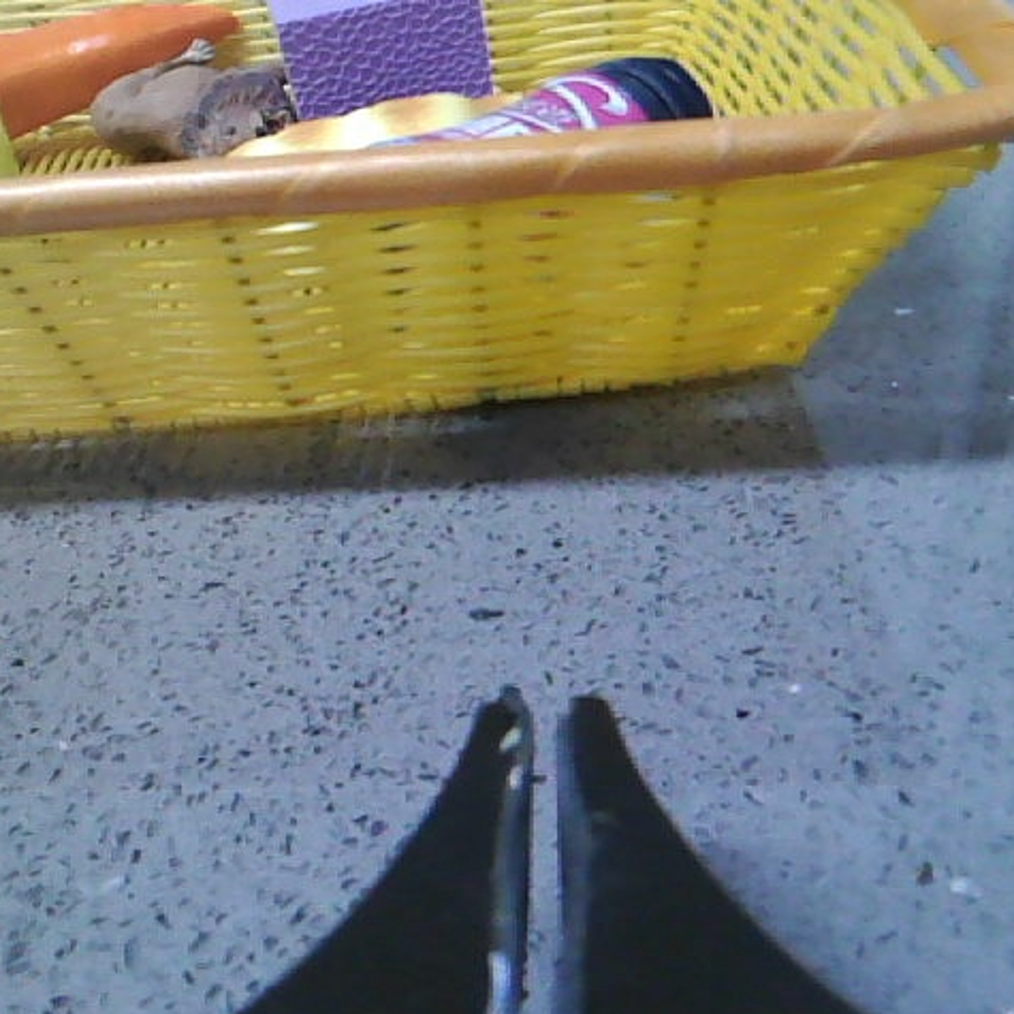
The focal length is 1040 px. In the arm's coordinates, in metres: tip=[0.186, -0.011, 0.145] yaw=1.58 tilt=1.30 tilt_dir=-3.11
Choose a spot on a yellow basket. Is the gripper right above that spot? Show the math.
Yellow basket: at (376, 302)
Where the gripper would land: (567, 962)
Offset right in the picture: about -0.026 m
Offset up in the picture: about 0.101 m
Picture right, in the arm's axes = (cos(yaw), sin(yaw)) = (cos(1.58), sin(1.58)) = (-0.009, 1.000)
Picture up, in the arm's axes = (-sin(yaw), cos(yaw)) = (-1.000, -0.009)
Move = offset right * picture right + offset up * picture up = -0.026 * (-0.009, 1.000) + 0.101 * (-1.000, -0.009) = (-0.101, -0.027) m
Goal = tip + move = (0.186, -0.011) + (-0.101, -0.027) = (0.085, -0.038) m
Length of the move = sqrt((-0.101)^2 + (-0.027)^2) = 0.105 m
Lined up (within 0.02 m)? 0.105 >= 0.02, so no
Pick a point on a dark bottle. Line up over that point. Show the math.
Dark bottle: at (588, 97)
Where the gripper would land: (567, 962)
Offset right in the picture: about 0.019 m
Offset up in the picture: about 0.164 m
Picture right, in the arm's axes = (cos(yaw), sin(yaw)) = (cos(1.58), sin(1.58)) = (-0.009, 1.000)
Picture up, in the arm's axes = (-sin(yaw), cos(yaw)) = (-1.000, -0.009)
Move = offset right * picture right + offset up * picture up = 0.019 * (-0.009, 1.000) + 0.164 * (-1.000, -0.009) = (-0.164, 0.018) m
Goal = tip + move = (0.186, -0.011) + (-0.164, 0.018) = (0.022, 0.007) m
Length of the move = sqrt((-0.164)^2 + 0.018^2) = 0.165 m
Lined up before the move (within 0.02 m)? 0.165 >= 0.02, so no
